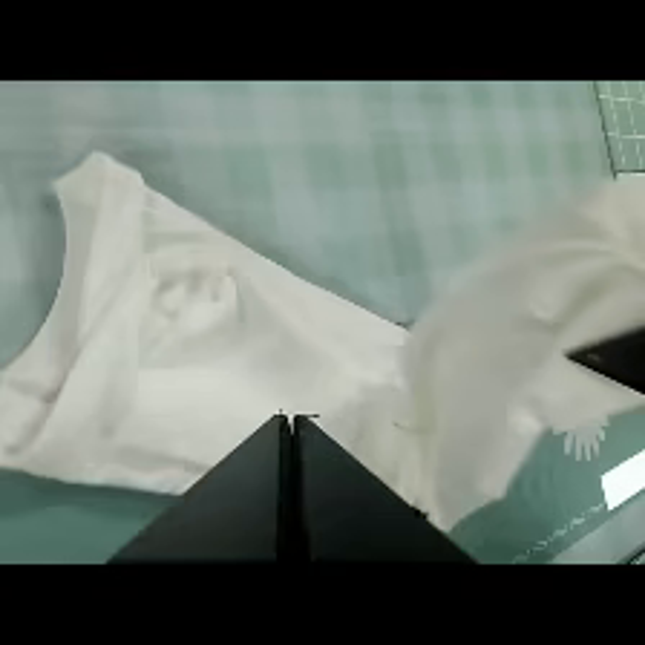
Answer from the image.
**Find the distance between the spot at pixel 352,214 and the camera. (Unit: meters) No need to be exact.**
0.57

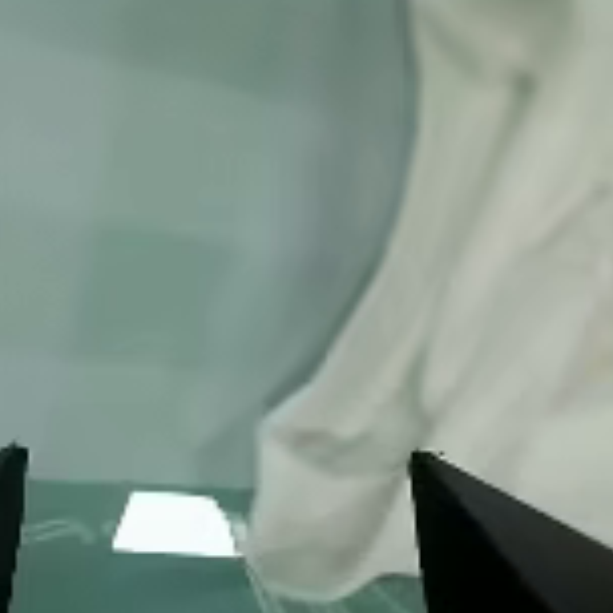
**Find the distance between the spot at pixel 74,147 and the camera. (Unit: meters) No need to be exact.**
0.23

